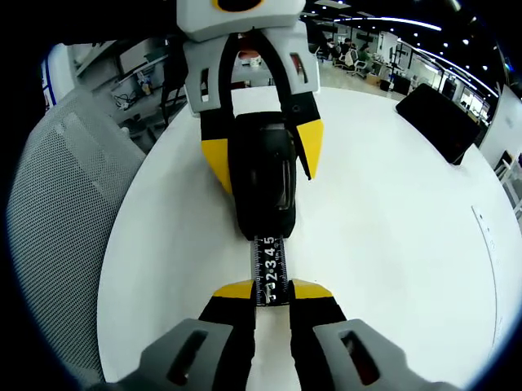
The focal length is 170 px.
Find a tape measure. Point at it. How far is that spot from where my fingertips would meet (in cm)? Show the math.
Where the fingertips would meet: at (272, 279), depth: about 12.5 cm
Tape measure: at (271, 277), depth: about 11.9 cm
Forward = object depth - fingertip depth = 11.9 - 12.5 = -0.6 cm
Right of the fingertips: about -0.1 cm
Down from the fingertips: about -0.5 cm
Total distance = sqrt(forward^2 + right^2 + down^2) = sqrt((-0.6)^2 + (-0.1)^2 + (-0.5)^2) = 0.8 cm
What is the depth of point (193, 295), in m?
0.118
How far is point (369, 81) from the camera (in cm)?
291.4
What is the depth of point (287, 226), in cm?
12.8
